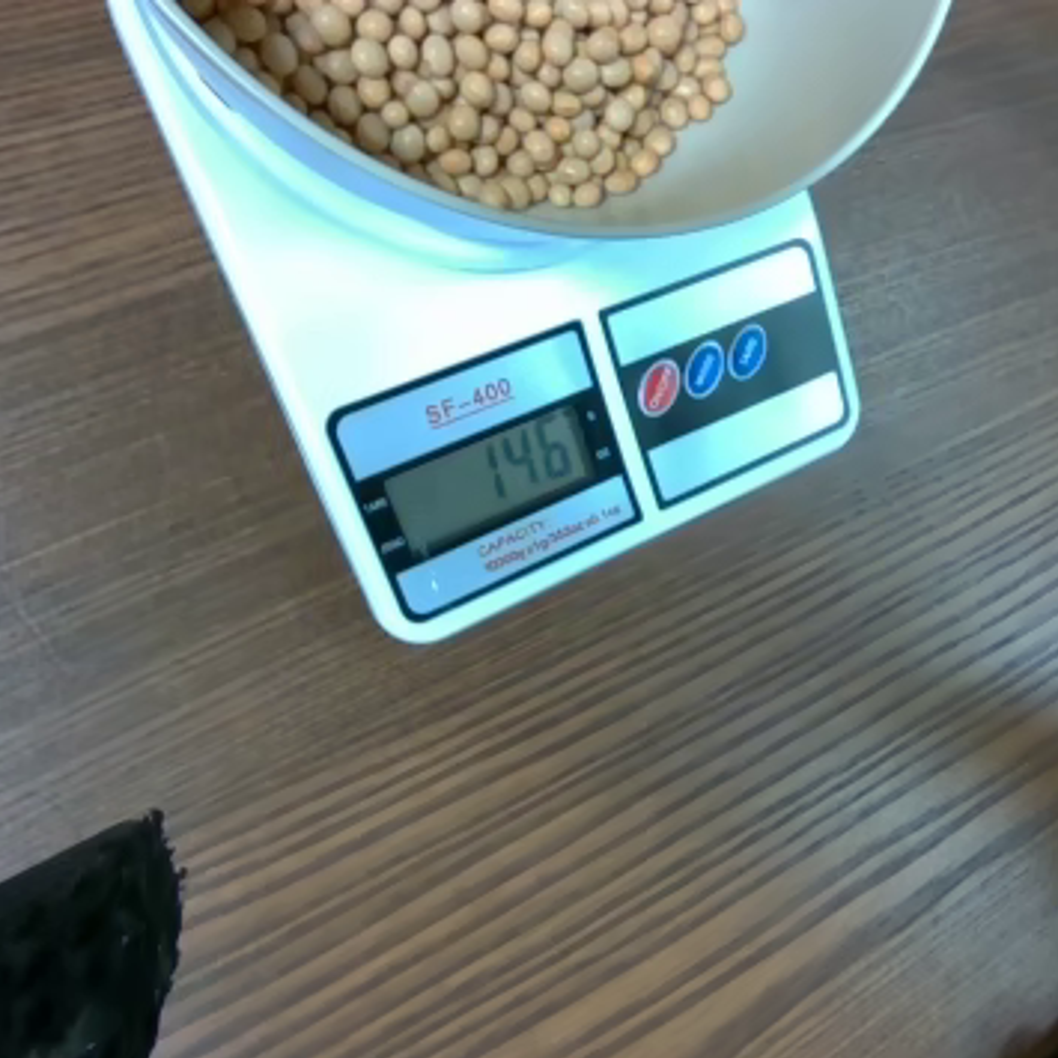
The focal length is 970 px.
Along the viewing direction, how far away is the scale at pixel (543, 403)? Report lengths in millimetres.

243 millimetres.

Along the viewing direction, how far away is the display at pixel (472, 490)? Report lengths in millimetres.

239 millimetres.

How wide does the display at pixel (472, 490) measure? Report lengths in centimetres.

2.1 centimetres.

